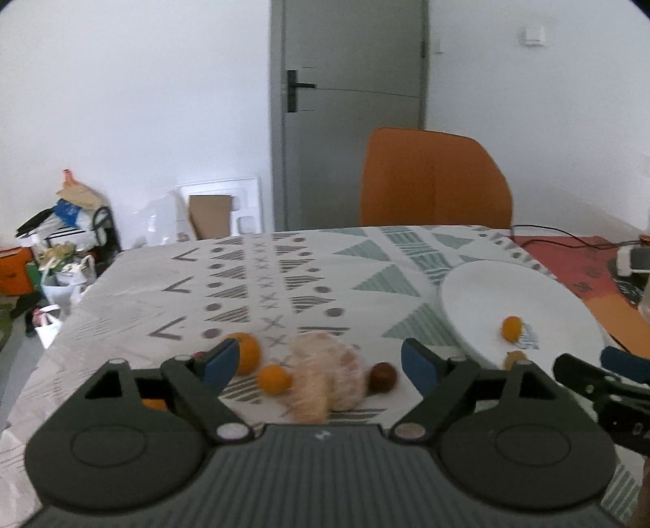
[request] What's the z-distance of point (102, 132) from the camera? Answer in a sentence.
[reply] Relative to the camera, point (102, 132) sits at a depth of 1254 millimetres.
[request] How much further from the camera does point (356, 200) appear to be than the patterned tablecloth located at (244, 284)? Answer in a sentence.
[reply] Compared with the patterned tablecloth located at (244, 284), point (356, 200) is farther from the lens by 1389 millimetres.
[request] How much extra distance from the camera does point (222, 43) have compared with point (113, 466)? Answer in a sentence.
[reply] Behind point (113, 466), at a greater camera distance, sits point (222, 43), by 1138 millimetres.
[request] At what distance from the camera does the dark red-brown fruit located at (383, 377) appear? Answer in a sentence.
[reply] The image puts the dark red-brown fruit located at (383, 377) at a depth of 229 millimetres.
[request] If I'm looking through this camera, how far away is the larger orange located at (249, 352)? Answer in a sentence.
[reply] Along the camera's viewing axis, the larger orange located at (249, 352) is 241 millimetres out.
